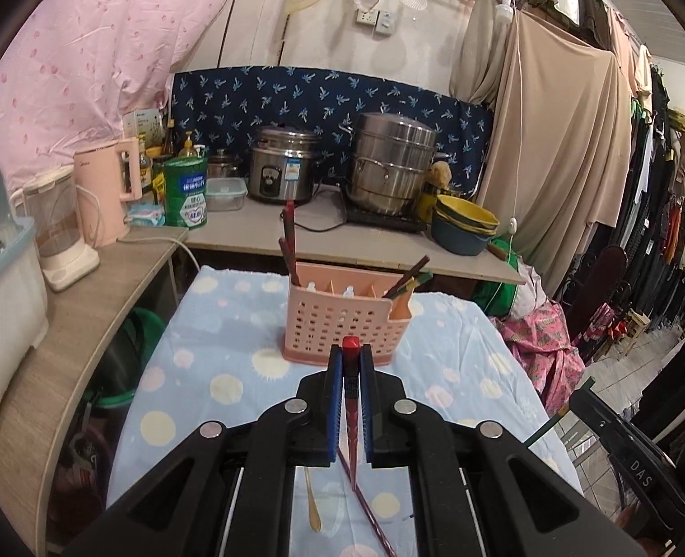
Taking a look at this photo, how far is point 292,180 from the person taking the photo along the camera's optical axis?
2.891 ft

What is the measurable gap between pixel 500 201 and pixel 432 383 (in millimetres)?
1035

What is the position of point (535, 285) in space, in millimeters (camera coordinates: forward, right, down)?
(1026, 863, 32)

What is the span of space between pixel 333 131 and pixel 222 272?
79.7cm

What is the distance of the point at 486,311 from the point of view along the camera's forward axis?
3.285 feet

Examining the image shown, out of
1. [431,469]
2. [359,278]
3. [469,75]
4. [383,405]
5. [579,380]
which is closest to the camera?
[431,469]

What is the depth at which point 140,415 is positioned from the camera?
0.873 ft

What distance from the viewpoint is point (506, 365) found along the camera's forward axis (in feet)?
1.608

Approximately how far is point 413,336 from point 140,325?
2.238 feet

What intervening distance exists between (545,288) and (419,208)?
0.809m

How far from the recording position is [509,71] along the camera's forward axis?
783 millimetres

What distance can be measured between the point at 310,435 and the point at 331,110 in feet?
3.859

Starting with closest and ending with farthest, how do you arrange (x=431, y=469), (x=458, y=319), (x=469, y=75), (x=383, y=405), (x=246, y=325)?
(x=431, y=469) → (x=383, y=405) → (x=246, y=325) → (x=458, y=319) → (x=469, y=75)

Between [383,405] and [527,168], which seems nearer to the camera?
[383,405]

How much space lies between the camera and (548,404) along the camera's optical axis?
729 millimetres

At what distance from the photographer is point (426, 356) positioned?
0.484 m

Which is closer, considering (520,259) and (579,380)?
(579,380)

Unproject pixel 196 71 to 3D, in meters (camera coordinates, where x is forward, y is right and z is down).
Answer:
(0.812, -0.632, -0.878)

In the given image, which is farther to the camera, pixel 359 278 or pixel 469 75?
pixel 469 75

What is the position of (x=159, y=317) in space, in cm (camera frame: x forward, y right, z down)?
(65.5, -51.8, 11.0)

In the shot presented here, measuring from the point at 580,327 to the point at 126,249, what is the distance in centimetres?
163.6

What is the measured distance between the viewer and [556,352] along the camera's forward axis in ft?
2.590

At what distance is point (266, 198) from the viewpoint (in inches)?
35.10
